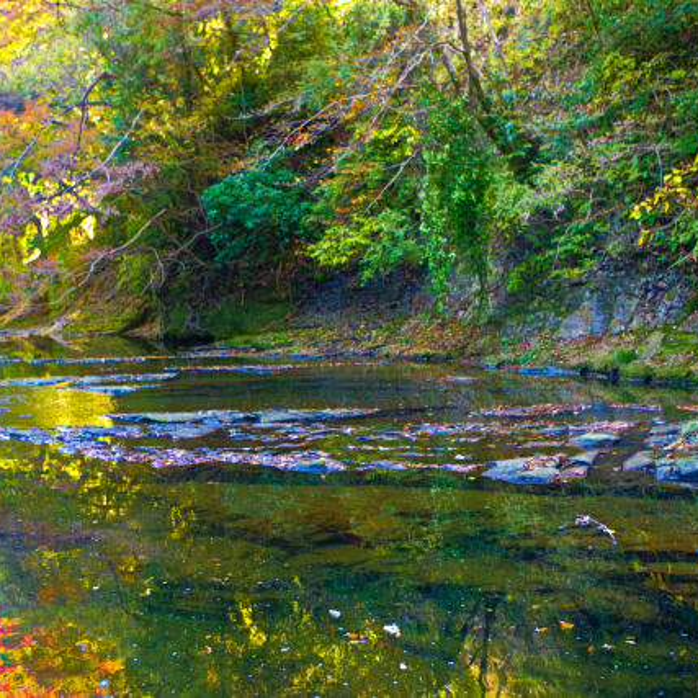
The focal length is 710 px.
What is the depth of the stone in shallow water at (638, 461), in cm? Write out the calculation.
Opposite edges: (622, 464), (654, 462)
Physical size ≈ 24.3 cm
Size in the image = sqrt((654 - 622)^2 + (464 - 462)^2) = 32 px
Distance = focal length * physical size / size in the image = 710 * 24.3 / 32 = 539.2 cm
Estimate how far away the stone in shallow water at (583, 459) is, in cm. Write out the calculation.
Opposite edges: (568, 458), (597, 458)
Physical size ≈ 21.9 cm
Size in the image = 597 - 568 = 29 px
Distance = focal length * physical size / size in the image = 710 * 21.9 / 29 = 536.2 cm
